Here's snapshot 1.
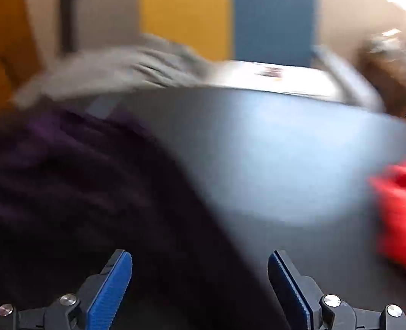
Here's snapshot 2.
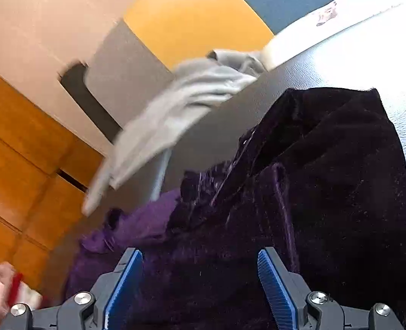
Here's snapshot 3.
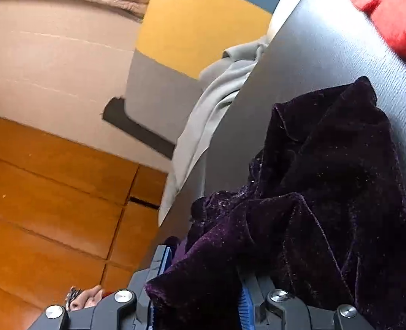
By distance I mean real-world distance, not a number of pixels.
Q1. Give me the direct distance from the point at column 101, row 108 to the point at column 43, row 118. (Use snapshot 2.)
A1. roughly 0.613 meters

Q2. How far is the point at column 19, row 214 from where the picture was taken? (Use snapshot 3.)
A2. roughly 1.076 meters

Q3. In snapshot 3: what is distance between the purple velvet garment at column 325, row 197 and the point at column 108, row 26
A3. roughly 1.273 meters

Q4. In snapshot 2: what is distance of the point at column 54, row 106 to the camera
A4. roughly 1.285 meters

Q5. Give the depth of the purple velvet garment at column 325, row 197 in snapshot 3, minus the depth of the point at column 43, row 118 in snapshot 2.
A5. -1.184 meters

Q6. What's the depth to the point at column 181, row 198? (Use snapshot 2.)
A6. roughly 0.206 meters

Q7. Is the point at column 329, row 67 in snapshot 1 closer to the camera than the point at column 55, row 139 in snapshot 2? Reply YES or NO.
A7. YES

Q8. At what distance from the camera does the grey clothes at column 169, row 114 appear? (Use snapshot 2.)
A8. roughly 0.673 meters

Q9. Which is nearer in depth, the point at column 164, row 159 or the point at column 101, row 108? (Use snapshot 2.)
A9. the point at column 164, row 159

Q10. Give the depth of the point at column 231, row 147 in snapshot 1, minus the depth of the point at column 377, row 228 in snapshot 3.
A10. 0.287 meters

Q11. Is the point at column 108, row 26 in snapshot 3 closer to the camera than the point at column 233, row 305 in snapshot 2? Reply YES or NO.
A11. NO

